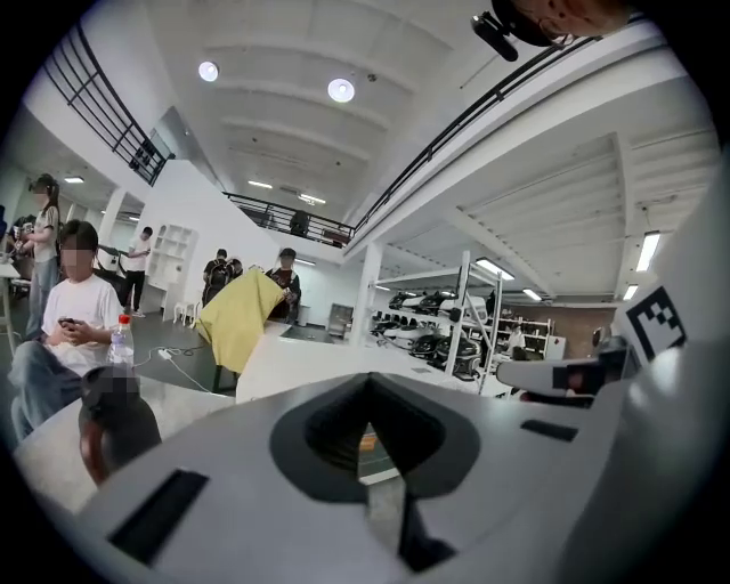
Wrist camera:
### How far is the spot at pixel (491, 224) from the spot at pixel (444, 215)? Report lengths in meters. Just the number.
0.888

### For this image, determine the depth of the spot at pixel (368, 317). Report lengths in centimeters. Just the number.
306.0

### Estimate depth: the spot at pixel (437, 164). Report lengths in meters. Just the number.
1.485

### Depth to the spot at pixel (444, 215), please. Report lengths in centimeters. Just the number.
205.5

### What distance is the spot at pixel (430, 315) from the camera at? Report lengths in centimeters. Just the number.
156.0

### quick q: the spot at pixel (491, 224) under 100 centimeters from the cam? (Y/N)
N

